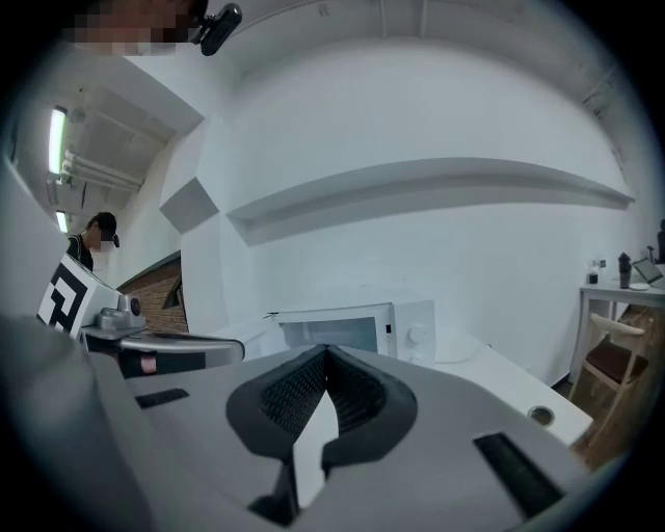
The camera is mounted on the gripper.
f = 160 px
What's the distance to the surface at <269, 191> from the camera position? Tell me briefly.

The depth is 0.613m.

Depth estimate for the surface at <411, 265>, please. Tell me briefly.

That's 0.627m.

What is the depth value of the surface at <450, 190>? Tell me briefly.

0.594m, roughly.

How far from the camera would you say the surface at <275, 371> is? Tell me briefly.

It's about 0.069m away.

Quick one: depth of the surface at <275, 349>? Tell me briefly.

0.426m from the camera.

